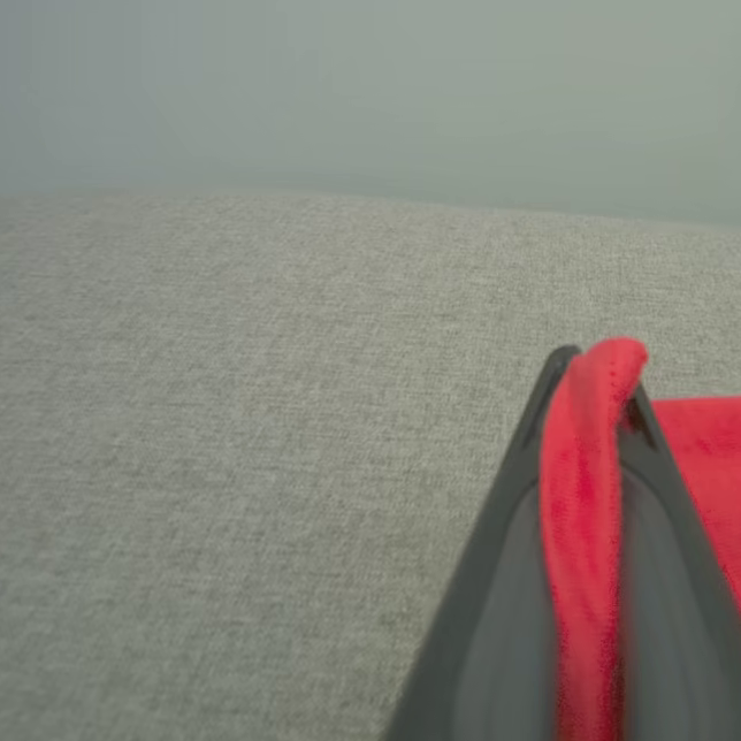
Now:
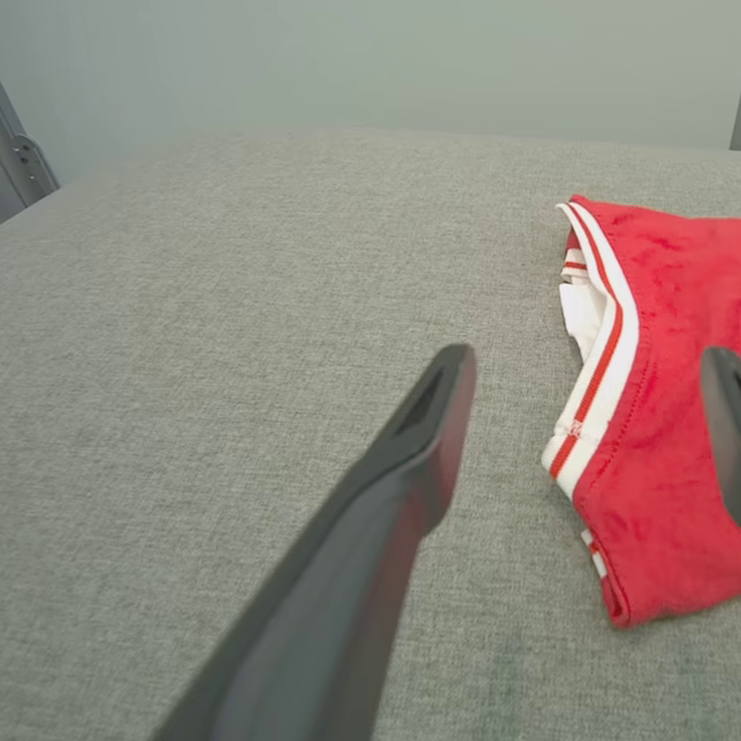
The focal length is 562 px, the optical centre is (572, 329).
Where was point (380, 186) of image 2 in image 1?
[221, 440]
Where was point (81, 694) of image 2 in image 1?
out of view
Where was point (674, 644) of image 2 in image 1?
out of view
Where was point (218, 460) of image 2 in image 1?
out of view
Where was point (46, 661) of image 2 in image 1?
out of view
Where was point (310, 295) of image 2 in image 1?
out of view
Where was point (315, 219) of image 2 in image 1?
[31, 599]
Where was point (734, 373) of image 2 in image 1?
moved
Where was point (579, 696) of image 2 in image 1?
out of view
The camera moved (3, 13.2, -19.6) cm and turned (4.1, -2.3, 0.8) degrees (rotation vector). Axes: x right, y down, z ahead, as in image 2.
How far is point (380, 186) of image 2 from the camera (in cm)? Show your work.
In image 1: (221, 440)
Lens distortion: too large to triangulate
Estimated depth ≈ 34.8 cm
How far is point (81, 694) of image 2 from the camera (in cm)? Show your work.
In image 1: out of view, so can't triangulate
Estimated depth ≈ 14.1 cm
